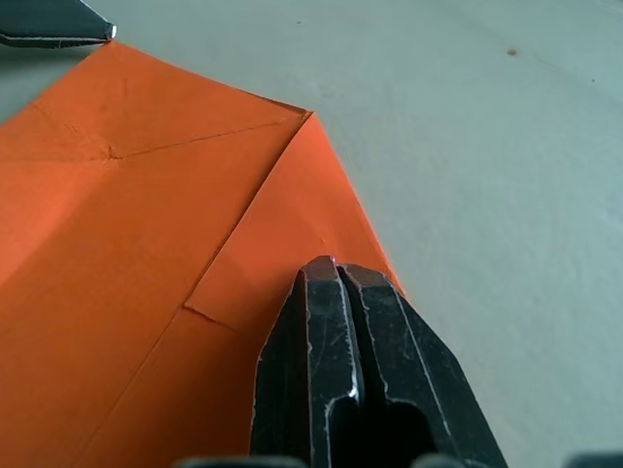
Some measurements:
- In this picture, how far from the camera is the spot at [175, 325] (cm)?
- It's about 9.7 cm away.
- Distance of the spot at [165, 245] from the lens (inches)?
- The camera is 4.3 in from the spot at [165, 245].
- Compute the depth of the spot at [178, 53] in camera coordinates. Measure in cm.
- It's 15.4 cm away.
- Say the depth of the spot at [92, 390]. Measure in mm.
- I'd say 89 mm.
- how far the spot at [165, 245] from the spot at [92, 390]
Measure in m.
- Estimated: 0.036 m.
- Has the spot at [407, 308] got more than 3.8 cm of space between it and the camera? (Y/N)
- Y.
